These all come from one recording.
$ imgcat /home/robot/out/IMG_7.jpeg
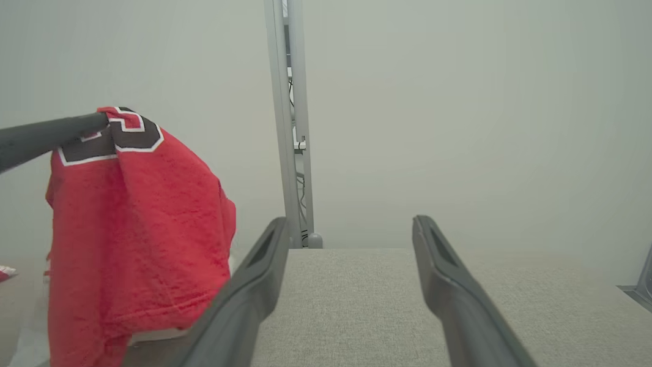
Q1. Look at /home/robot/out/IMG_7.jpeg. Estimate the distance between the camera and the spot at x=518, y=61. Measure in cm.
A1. About 63 centimeters.

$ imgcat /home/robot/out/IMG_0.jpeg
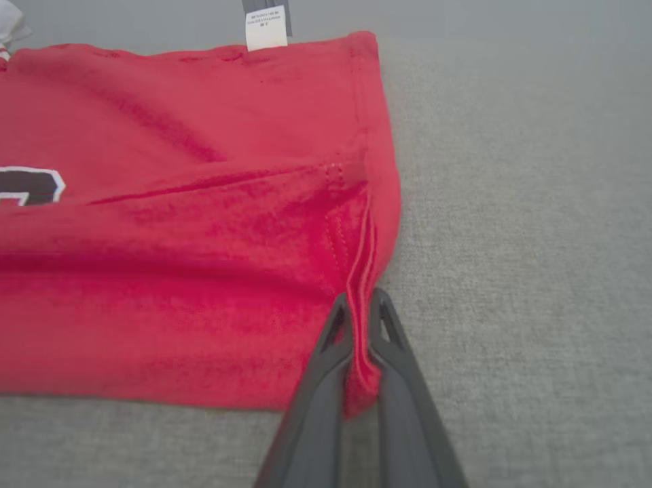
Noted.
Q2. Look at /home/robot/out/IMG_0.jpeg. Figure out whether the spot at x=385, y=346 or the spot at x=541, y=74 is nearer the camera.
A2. The spot at x=385, y=346.

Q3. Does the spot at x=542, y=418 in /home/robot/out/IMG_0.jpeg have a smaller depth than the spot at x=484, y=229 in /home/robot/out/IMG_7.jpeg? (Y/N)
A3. Y.

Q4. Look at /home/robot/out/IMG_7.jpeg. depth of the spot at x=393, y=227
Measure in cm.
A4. About 78 centimeters.

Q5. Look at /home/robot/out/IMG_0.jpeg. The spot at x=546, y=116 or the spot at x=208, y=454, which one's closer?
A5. The spot at x=208, y=454.

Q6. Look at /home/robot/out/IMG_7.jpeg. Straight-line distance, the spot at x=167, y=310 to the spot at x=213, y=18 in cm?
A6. About 64 centimeters.

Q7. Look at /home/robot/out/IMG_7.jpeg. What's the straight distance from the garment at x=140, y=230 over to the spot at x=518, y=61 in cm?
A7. About 74 centimeters.

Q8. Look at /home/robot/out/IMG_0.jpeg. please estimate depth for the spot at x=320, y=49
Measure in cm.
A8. About 22 centimeters.

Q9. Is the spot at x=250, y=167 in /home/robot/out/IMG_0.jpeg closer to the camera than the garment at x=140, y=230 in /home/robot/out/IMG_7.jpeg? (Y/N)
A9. Y.

